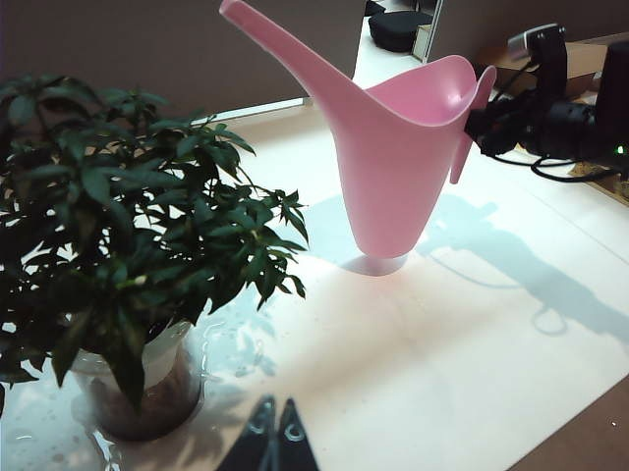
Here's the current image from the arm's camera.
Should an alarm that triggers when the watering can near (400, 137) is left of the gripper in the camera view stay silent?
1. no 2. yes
2

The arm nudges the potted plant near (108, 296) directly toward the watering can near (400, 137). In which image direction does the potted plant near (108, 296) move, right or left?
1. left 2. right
2

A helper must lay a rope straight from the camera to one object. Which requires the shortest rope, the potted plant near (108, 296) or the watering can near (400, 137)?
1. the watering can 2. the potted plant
2

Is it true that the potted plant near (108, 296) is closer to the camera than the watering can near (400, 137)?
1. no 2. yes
2

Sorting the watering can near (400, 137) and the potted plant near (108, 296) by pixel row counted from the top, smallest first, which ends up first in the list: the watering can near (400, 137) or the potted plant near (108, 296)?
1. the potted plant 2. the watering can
2

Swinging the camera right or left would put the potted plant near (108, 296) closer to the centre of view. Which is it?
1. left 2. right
1

